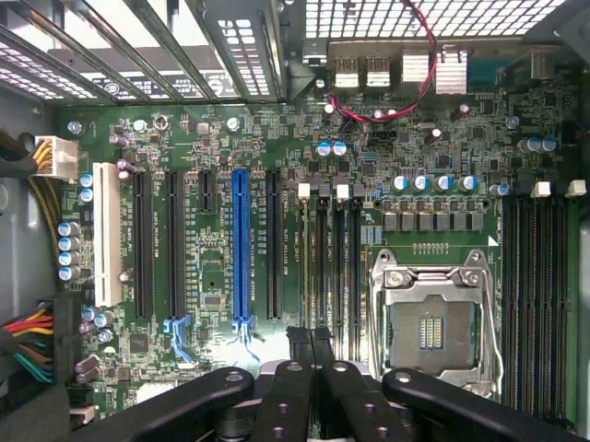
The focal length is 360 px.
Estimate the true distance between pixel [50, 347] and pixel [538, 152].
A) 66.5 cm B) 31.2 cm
B

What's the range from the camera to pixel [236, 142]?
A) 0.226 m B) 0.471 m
A

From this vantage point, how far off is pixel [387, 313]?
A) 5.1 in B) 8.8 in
B

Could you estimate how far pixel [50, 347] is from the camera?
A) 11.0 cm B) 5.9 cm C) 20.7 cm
C

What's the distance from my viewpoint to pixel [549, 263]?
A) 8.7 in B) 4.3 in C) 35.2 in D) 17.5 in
A

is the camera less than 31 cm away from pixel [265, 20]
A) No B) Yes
B

